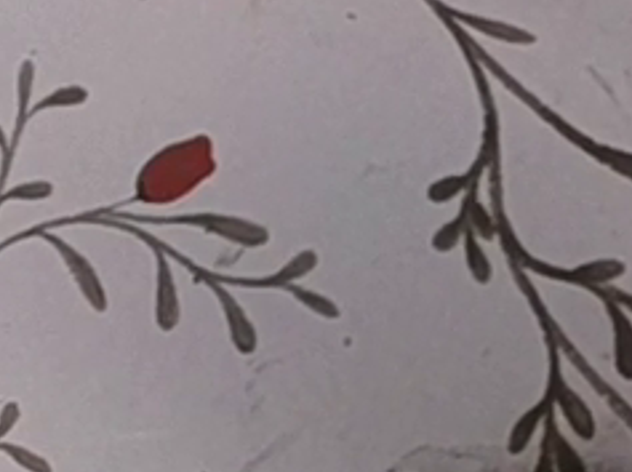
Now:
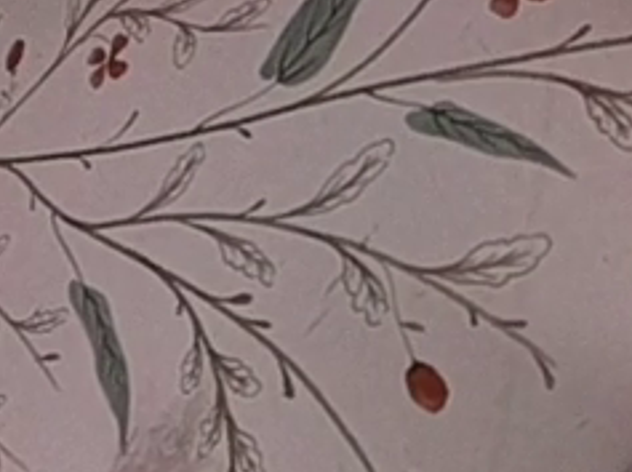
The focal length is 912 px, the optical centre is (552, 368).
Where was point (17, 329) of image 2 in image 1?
out of view
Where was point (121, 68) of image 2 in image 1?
out of view
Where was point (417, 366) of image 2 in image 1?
out of view
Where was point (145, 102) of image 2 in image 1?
out of view
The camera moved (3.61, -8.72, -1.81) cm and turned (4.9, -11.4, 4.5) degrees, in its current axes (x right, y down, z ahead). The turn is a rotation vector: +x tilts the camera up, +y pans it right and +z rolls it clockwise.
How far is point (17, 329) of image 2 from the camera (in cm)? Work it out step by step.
In image 1: out of view, so can't triangulate
Depth by eye ≈ 15.8 cm
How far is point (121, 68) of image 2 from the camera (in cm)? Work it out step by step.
In image 1: out of view, so can't triangulate
Depth by eye ≈ 16.2 cm
